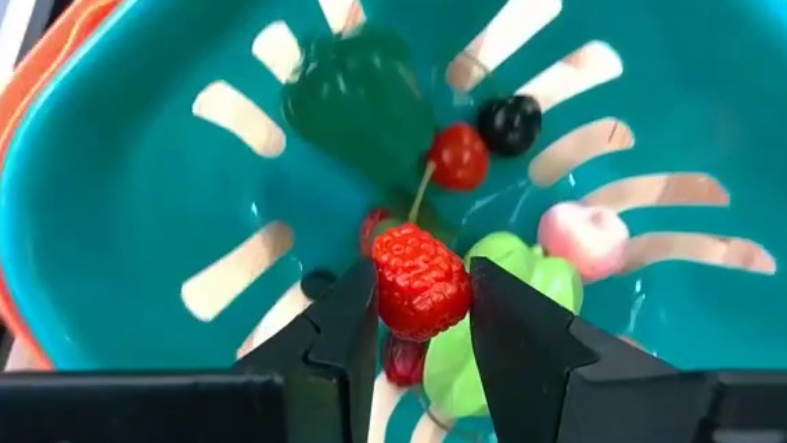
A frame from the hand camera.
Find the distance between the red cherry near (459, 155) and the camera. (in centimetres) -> 16.7
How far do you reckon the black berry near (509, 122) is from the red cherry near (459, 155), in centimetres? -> 2.3
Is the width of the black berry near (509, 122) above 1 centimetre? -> yes
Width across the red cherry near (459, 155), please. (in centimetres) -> 2.4
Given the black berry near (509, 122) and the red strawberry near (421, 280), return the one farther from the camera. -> black berry
